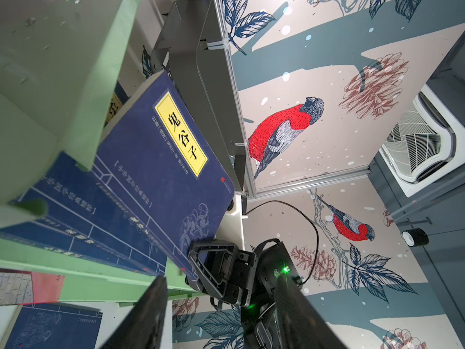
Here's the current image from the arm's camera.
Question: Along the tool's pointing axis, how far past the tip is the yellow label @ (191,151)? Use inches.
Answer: 5.2 in.

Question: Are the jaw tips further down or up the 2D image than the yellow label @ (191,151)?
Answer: Down.

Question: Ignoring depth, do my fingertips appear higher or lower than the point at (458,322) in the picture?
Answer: Higher.

